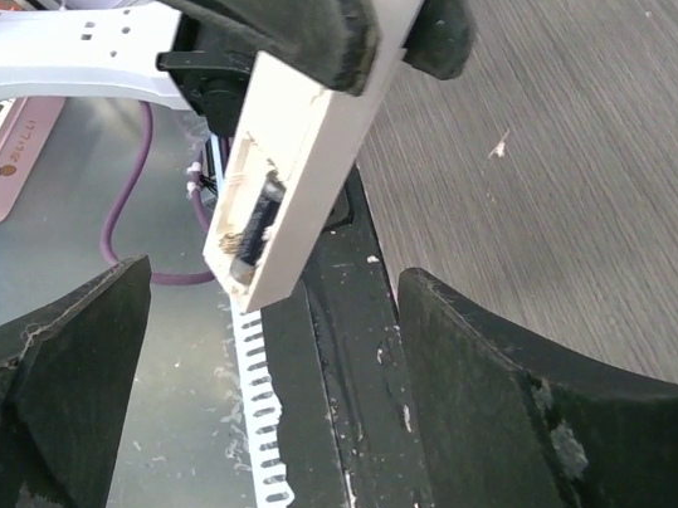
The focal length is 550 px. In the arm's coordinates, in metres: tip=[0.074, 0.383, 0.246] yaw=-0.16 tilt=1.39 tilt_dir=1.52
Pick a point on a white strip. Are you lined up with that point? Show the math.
White strip: pixel (262, 406)
Spot straight below the gripper: (463, 394)
Gap right in the picture ≈ -0.141 m
Gap up in the picture ≈ 0.002 m
Picture right, in the arm's axes = (cos(yaw), sin(yaw)) = (cos(-0.16), sin(-0.16)) = (0.987, -0.159)
Picture up, in the arm's axes = (-sin(yaw), cos(yaw)) = (0.159, 0.987)
Move = gap right × picture right + gap up × picture up = -0.141 × (0.987, -0.159) + 0.002 × (0.159, 0.987) = (-0.139, 0.024) m
New position = tip + move = (0.074, 0.383) + (-0.139, 0.024) = (-0.065, 0.407) m
Distance to move = √((-0.139)² + 0.024²) = 0.141 m
Lined up (within 0.02 m)? 0.141 ≥ 0.02, so no
